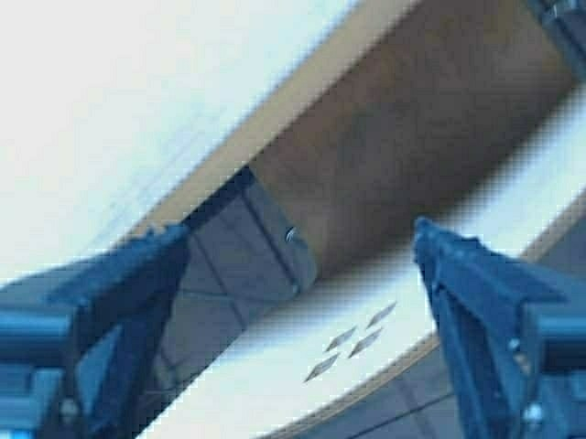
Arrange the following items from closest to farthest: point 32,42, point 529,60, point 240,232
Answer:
point 32,42 < point 529,60 < point 240,232

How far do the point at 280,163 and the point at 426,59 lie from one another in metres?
0.237

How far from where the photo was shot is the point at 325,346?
1.472ft

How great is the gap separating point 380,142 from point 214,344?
753 mm

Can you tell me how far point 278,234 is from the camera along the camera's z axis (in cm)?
120.5

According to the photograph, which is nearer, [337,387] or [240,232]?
[337,387]

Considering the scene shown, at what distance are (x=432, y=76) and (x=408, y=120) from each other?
0.061m

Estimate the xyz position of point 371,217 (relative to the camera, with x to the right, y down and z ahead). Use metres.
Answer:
(0.068, 0.015, 0.781)

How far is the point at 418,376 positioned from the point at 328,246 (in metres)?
0.449

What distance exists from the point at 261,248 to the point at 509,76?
0.687 m

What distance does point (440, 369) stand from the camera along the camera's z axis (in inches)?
43.50

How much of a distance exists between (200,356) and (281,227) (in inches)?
15.28

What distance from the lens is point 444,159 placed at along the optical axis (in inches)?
28.80

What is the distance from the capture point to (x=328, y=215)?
806mm

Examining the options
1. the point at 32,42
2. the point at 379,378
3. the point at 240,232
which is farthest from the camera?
the point at 240,232

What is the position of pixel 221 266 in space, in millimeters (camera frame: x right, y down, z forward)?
(-213, 132, 1287)

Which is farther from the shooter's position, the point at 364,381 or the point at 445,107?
the point at 445,107

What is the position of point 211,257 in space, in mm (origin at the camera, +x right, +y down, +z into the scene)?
(-237, 113, 1296)

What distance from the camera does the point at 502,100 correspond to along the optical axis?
0.688 m

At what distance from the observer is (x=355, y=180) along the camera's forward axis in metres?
0.783

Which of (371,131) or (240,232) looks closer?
(371,131)

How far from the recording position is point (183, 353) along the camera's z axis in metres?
1.369

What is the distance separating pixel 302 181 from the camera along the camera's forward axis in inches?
31.87
